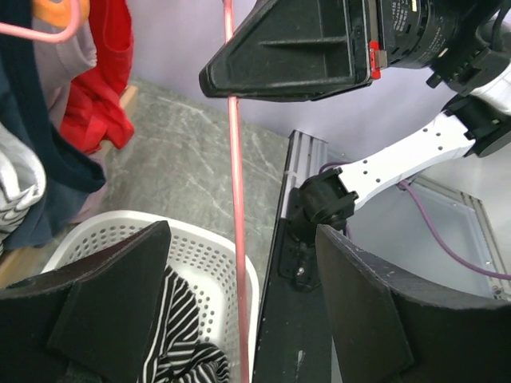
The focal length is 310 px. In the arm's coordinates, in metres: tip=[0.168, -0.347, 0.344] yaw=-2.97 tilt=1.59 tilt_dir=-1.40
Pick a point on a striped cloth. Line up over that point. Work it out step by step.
Striped cloth: pixel (180, 358)
Spot straight below the gripper: (174, 352)
Offset right in the image ≈ 0.008 m
Offset up in the image ≈ -0.004 m
Image right, in the arm's axes = (cos(yaw), sin(yaw)) = (cos(-2.97), sin(-2.97)) = (-0.985, -0.171)
Image up, in the arm's axes = (-sin(yaw), cos(yaw)) = (0.171, -0.985)
Move = offset right * image right + offset up * image up = 0.008 * (-0.985, -0.171) + (-0.004) * (0.171, -0.985) = (-0.009, 0.003) m
New position = tip + move = (0.168, -0.347) + (-0.009, 0.003) = (0.159, -0.344) m
Length of the move = sqrt((-0.009)^2 + 0.003^2) = 0.009 m
Lined up before moving (within 0.02 m)? 0.009 < 0.02, so yes
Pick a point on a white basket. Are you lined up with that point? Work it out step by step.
White basket: pixel (201, 255)
Spot straight below the gripper: (174, 352)
Offset right in the image ≈ 0.021 m
Offset up in the image ≈ 0.136 m
Image right, in the arm's axes = (cos(yaw), sin(yaw)) = (cos(-2.97), sin(-2.97)) = (-0.985, -0.171)
Image up, in the arm's axes = (-sin(yaw), cos(yaw)) = (0.171, -0.985)
Move = offset right * image right + offset up * image up = 0.021 * (-0.985, -0.171) + 0.136 * (0.171, -0.985) = (0.003, -0.138) m
New position = tip + move = (0.168, -0.347) + (0.003, -0.138) = (0.171, -0.485) m
Length of the move = sqrt(0.003^2 + (-0.138)^2) = 0.138 m
Lined up (within 0.02 m)? 0.138 >= 0.02, so no
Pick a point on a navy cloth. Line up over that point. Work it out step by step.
Navy cloth: pixel (73, 175)
Spot straight below the gripper: (174, 352)
Offset right in the image ≈ -0.127 m
Offset up in the image ≈ 0.113 m
Image right, in the arm's axes = (cos(yaw), sin(yaw)) = (cos(-2.97), sin(-2.97)) = (-0.985, -0.171)
Image up, in the arm's axes = (-sin(yaw), cos(yaw)) = (0.171, -0.985)
Move = offset right * image right + offset up * image up = -0.127 * (-0.985, -0.171) + 0.113 * (0.171, -0.985) = (0.144, -0.090) m
New position = tip + move = (0.168, -0.347) + (0.144, -0.090) = (0.312, -0.437) m
Length of the move = sqrt(0.144^2 + (-0.090)^2) = 0.170 m
Lined up before moving (within 0.02 m)? 0.170 >= 0.02, so no
